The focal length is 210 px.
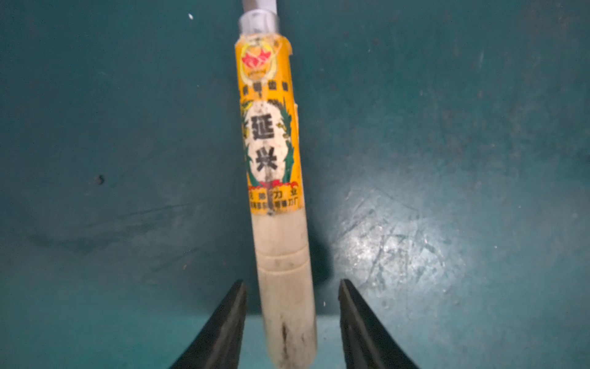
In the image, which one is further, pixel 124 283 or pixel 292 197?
pixel 124 283

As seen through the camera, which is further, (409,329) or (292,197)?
(409,329)

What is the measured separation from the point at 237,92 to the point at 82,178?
82 mm

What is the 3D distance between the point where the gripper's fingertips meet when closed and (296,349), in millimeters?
19

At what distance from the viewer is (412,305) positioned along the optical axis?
0.103m

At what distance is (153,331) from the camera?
0.106 metres

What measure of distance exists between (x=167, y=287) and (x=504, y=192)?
0.167 m

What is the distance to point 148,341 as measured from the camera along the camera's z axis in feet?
0.351

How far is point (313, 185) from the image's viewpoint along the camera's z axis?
9.5 centimetres

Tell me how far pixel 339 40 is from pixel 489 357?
0.544 feet

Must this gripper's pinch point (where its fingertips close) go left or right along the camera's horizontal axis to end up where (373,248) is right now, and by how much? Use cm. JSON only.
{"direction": "right", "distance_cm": 3.8}

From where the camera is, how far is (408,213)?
9.7 cm

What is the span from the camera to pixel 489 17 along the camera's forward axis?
85 millimetres

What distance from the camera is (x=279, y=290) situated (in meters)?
0.077

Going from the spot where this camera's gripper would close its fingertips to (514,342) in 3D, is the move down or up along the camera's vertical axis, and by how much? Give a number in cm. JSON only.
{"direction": "down", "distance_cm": 2.8}

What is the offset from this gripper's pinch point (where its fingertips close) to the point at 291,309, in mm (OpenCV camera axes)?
(-1, -4, -17)

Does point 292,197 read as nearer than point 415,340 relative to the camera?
Yes

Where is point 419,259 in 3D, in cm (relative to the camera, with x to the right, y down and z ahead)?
(6.1, 3.6, 10.0)

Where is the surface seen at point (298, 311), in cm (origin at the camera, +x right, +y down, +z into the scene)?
(0.2, 4.7, 7.9)

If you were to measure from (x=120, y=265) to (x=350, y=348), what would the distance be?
0.111m

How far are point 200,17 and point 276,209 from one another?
0.264 feet

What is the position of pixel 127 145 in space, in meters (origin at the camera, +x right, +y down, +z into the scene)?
(-0.075, -0.014, 0.093)

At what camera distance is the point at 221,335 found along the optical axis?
0.066m

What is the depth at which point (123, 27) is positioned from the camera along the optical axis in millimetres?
86

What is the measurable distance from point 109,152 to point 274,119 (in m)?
0.079
